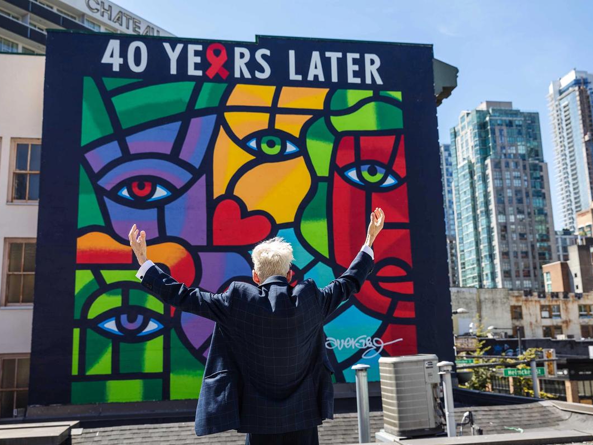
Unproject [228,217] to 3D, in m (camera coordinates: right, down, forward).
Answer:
(-1.80, -0.14, 15.72)

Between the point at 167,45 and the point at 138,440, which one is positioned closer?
the point at 138,440

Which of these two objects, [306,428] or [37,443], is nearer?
[306,428]

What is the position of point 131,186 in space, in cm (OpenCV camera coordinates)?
(-433, -96, 1555)

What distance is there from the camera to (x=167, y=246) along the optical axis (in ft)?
50.3

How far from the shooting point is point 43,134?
50.6 feet

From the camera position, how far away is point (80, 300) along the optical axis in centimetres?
1484

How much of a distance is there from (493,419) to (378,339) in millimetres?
3672

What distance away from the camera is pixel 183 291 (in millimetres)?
3067

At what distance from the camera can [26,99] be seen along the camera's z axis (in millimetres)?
16689

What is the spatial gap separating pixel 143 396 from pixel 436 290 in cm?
825

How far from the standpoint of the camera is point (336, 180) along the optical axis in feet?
53.9

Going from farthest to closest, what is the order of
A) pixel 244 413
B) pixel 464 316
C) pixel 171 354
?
pixel 464 316
pixel 171 354
pixel 244 413

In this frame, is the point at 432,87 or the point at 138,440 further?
the point at 432,87

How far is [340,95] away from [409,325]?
6.75 meters

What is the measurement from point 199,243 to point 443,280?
6789mm

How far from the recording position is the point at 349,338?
51.3ft

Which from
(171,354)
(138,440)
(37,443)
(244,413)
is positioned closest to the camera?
(244,413)

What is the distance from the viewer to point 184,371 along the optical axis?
1487 centimetres

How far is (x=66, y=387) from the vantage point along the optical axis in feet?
47.2

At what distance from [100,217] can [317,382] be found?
13.2m

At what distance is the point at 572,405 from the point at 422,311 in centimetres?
435

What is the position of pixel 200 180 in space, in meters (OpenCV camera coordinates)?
(-2.56, -1.12, 15.79)
